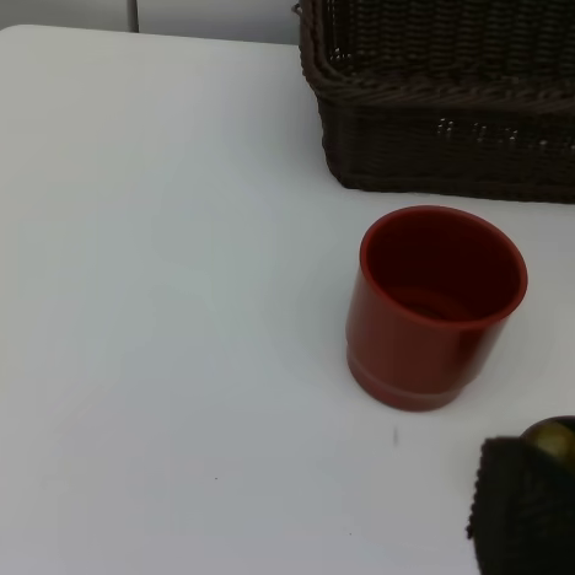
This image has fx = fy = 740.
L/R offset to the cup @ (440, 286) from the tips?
129 mm right
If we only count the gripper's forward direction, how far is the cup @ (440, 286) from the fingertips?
289 mm
